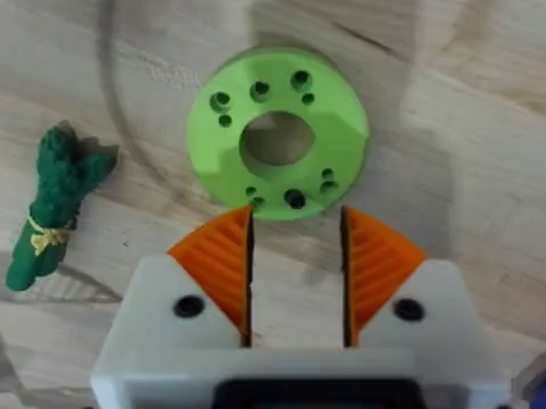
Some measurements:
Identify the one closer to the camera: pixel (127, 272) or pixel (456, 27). pixel (456, 27)
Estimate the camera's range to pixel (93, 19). about 0.193 meters
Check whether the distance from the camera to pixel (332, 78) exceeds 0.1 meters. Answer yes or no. yes
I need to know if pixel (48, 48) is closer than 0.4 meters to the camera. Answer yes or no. yes
